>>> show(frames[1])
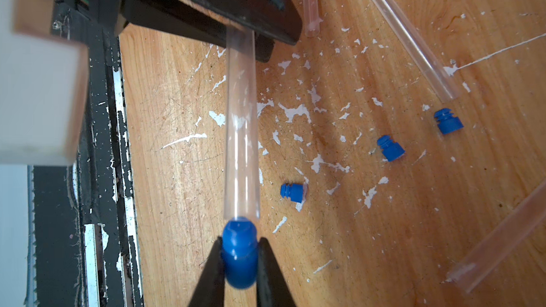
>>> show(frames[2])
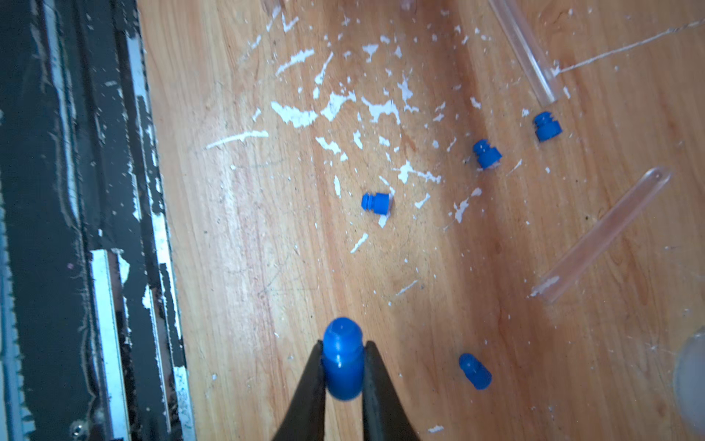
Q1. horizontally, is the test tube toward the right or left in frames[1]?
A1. right

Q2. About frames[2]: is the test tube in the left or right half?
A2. right

